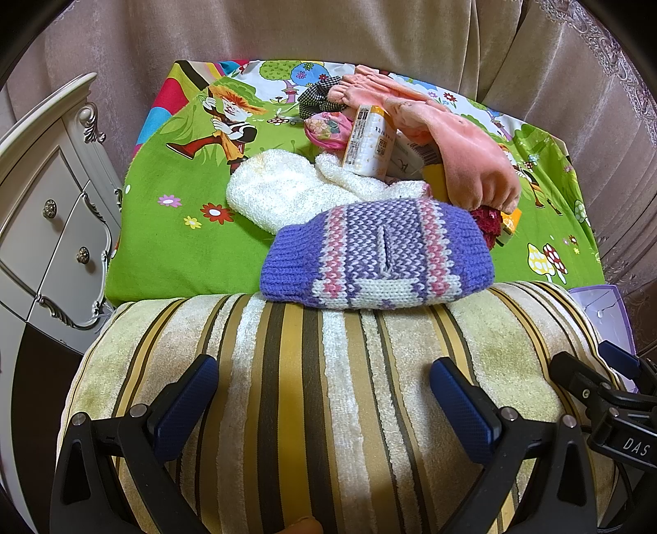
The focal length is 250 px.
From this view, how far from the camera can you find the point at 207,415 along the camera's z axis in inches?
3.56

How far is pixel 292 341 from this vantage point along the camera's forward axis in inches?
4.67

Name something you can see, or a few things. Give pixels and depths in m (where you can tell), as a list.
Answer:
- white fluffy cloth (279, 189): 0.225 m
- white dresser (49, 214)
- purple knitted hat (377, 255): 0.124 m
- tube-shaped package (365, 140): 0.214 m

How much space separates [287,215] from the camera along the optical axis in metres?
0.200

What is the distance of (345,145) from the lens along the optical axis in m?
0.248

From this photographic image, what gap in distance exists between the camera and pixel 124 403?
3.51 inches

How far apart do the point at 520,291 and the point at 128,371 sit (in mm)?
287

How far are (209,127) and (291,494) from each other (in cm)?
40.5

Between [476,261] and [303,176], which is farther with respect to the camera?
[303,176]

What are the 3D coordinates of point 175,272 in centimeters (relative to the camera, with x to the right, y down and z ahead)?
(-12.5, -0.9, 18.7)

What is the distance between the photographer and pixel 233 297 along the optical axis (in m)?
0.161

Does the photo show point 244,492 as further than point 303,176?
No

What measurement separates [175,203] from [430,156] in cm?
26.5

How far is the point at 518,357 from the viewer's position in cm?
10.8

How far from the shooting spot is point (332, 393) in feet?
0.325

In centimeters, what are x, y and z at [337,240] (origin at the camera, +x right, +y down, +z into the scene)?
(0.8, -2.3, 13.6)

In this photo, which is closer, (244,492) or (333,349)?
(244,492)

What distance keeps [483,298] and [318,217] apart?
0.411 ft
